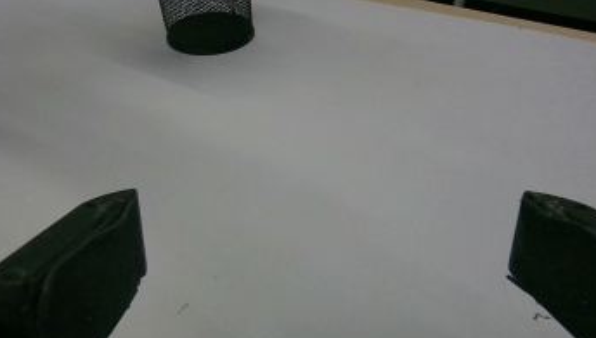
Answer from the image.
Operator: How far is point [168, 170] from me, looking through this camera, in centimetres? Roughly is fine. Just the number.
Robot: 23
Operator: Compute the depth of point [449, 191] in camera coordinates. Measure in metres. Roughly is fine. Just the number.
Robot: 0.22
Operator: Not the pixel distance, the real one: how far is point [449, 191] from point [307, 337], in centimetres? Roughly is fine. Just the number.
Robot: 12
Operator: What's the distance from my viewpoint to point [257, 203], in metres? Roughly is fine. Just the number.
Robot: 0.21
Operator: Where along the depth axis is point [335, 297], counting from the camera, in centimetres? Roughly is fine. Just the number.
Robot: 17
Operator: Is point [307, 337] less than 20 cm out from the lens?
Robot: Yep
